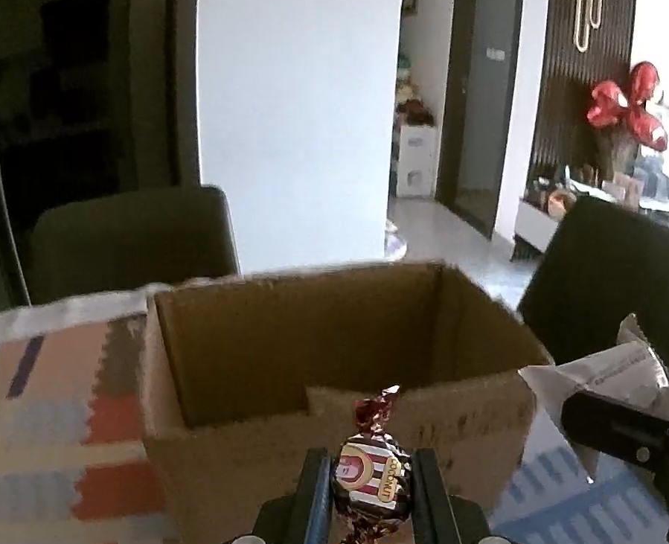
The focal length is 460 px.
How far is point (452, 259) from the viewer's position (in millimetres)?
2642

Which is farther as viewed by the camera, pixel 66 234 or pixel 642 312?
pixel 66 234

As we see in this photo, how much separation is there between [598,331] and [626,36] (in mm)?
2507

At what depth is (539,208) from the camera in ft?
7.597

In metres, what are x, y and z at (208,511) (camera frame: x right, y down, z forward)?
(-0.072, 0.128, 0.220)

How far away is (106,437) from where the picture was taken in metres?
0.381

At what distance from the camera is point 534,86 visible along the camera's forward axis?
2287mm

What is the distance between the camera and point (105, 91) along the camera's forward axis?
1.375 metres

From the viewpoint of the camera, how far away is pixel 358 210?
1537mm

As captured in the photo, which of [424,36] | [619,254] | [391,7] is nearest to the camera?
[619,254]

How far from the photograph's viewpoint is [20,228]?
1.421 meters

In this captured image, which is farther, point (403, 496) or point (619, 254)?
point (619, 254)

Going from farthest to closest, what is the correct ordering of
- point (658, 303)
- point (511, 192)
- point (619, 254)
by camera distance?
point (511, 192) → point (619, 254) → point (658, 303)

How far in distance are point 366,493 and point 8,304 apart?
73.03 inches

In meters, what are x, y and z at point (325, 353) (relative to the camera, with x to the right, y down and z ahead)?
(-0.008, 0.067, 0.371)

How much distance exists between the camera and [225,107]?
128.1cm

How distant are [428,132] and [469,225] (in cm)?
87.9

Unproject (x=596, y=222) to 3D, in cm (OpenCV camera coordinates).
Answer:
(48.3, -11.0, 75.5)

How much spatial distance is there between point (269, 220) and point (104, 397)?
1078 millimetres

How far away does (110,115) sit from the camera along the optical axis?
141.6 centimetres

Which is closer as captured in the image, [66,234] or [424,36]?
[66,234]

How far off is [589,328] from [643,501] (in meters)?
0.477

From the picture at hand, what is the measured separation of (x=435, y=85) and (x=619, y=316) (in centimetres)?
326.9
